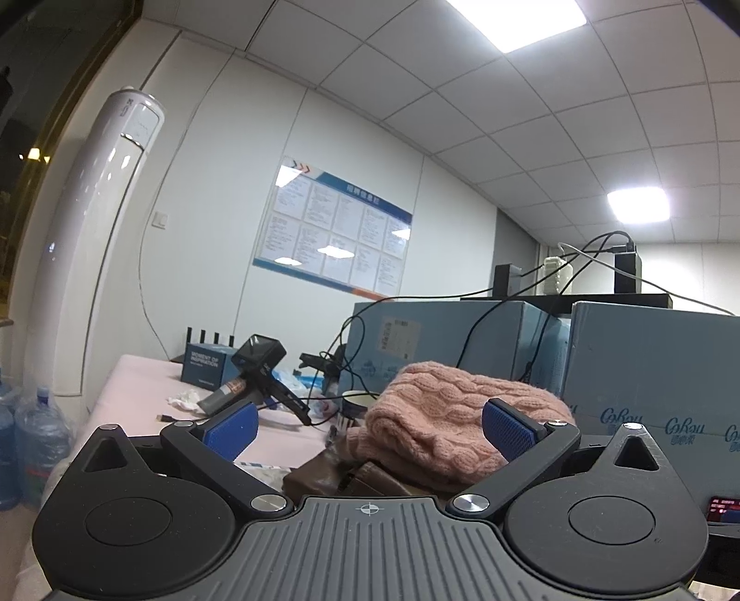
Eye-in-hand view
Say which is more distant from the camera: the spot at pixel (x=355, y=197) or the spot at pixel (x=431, y=478).
the spot at pixel (x=355, y=197)

The spot at pixel (x=638, y=187) closer than the spot at pixel (x=597, y=193)?
yes

please estimate depth for the spot at pixel (x=365, y=297)
No need to be exact.
2.6 m

Tell me the distance from the viewpoint to the spot at pixel (x=565, y=168). No need to be exact.
2.4 m

Less than 1.2 m between the lens and the spot at pixel (x=433, y=247)?
no

Give an estimate of the distance between the spot at pixel (x=431, y=478) and the spot at pixel (x=433, y=247). No need to be exact.
2.8 m

